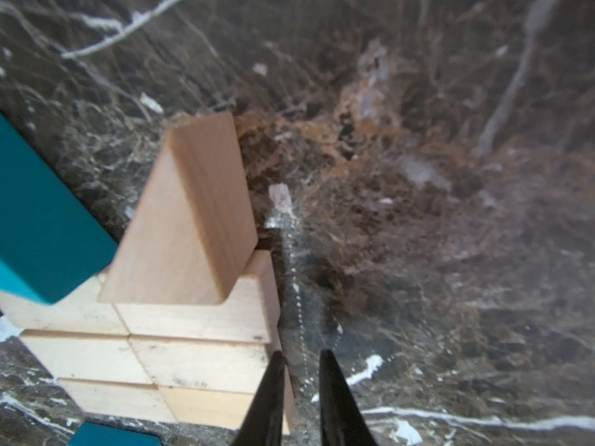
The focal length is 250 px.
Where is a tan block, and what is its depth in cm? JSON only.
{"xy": [107, 398], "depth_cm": 12.9}
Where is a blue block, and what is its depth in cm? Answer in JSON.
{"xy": [25, 242], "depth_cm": 7.3}
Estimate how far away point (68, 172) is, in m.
0.089
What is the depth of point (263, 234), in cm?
8.7
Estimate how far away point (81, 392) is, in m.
0.131
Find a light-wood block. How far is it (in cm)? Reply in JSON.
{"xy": [189, 240], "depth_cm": 5.6}
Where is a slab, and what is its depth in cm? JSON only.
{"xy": [77, 356], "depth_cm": 11.4}
